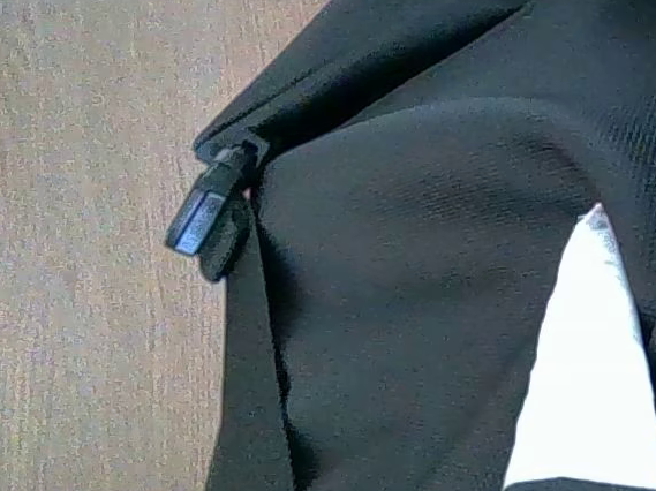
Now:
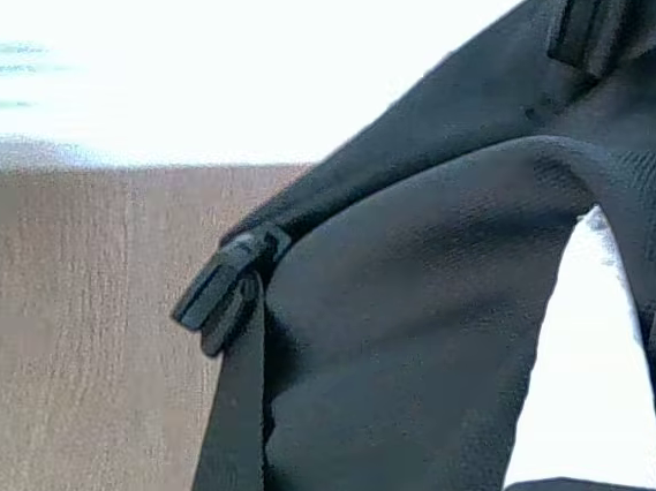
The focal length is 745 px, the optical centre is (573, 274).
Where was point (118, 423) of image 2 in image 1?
[48, 279]
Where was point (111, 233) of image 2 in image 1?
[15, 34]
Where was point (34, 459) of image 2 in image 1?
out of view
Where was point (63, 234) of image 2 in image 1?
out of view
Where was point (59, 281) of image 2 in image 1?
out of view
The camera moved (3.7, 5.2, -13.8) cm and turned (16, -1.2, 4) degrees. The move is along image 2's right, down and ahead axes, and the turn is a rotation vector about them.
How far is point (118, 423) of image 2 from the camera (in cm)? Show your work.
Same point in image 1: (48, 279)
Lens distortion: too large to triangulate
Depth ≈ 70.7 cm
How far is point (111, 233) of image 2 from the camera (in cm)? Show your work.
Same point in image 1: (15, 34)
Lens distortion: too large to triangulate
Depth ≈ 77.0 cm
